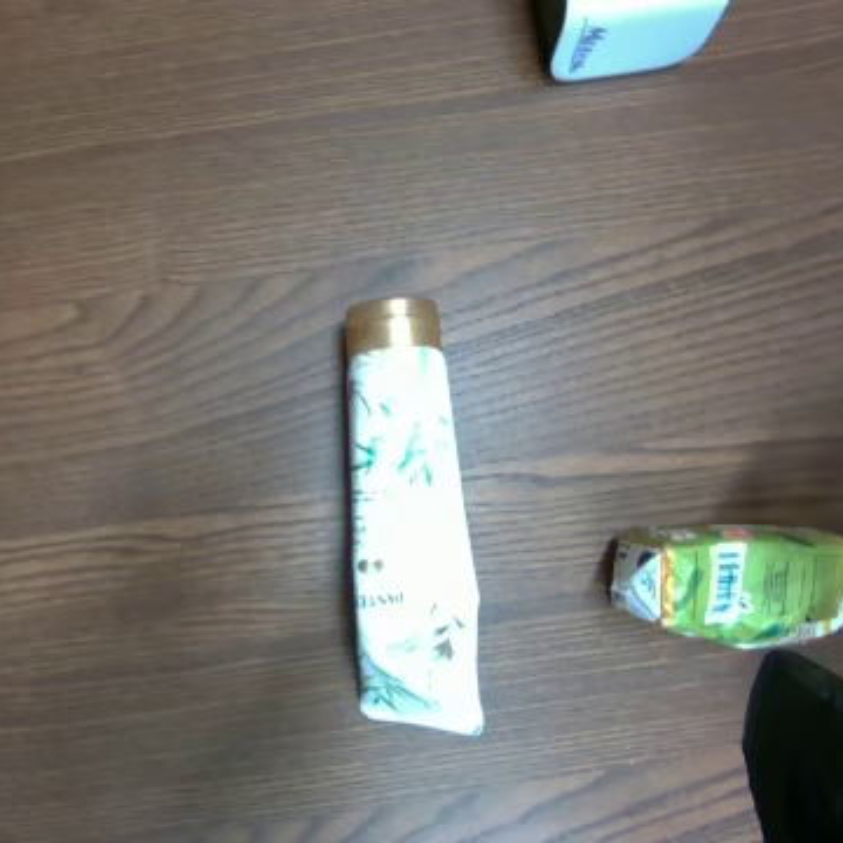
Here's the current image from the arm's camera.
Question: The white tube at (410, 537) length, in cm? Just the number.
Answer: 20.1

Question: Determine whether the white tube at (410, 537) is wider than 12 centimeters.
Answer: nope

